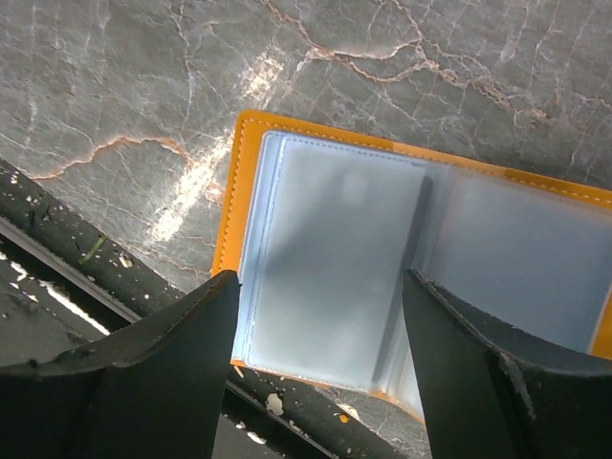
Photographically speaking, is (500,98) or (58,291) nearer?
(500,98)

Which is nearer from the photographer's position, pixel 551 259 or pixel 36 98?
pixel 551 259

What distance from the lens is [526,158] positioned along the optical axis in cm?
14.9

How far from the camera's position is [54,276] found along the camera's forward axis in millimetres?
186

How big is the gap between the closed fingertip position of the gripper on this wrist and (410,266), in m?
0.033

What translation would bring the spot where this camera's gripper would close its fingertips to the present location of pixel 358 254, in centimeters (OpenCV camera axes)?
(1.4, -0.8, 0.2)

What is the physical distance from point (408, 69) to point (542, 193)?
6.4 centimetres

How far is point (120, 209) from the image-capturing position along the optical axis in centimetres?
17.2

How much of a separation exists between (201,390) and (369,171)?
0.289ft

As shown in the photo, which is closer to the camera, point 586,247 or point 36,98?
point 586,247

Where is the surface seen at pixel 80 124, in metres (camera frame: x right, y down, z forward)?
(-0.089, -0.041, 0.166)

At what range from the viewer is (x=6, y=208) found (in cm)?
18.7

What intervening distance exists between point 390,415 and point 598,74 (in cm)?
15.5

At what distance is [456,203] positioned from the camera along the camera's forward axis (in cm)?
13.8

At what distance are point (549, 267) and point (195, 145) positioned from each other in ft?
0.440

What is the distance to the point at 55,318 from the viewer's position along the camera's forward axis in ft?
0.607

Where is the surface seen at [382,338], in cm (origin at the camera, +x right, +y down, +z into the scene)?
(2.9, 4.2, 15.7)

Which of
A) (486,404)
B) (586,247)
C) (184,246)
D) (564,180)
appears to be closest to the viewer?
(486,404)

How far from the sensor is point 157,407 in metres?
0.077

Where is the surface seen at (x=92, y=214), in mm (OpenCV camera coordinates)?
(-88, -6, 173)

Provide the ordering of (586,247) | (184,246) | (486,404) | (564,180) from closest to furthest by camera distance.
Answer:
(486,404) → (586,247) → (564,180) → (184,246)

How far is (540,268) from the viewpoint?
13.1 centimetres

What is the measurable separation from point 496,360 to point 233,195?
0.117 m

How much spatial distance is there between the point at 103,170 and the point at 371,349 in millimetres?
128

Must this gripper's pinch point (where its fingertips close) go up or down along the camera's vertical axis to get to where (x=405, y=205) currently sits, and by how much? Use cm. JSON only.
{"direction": "up", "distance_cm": 2.6}

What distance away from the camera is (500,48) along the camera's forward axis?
0.467 feet

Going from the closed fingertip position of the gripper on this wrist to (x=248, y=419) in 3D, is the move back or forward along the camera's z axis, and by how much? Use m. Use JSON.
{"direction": "forward", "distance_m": 0.039}
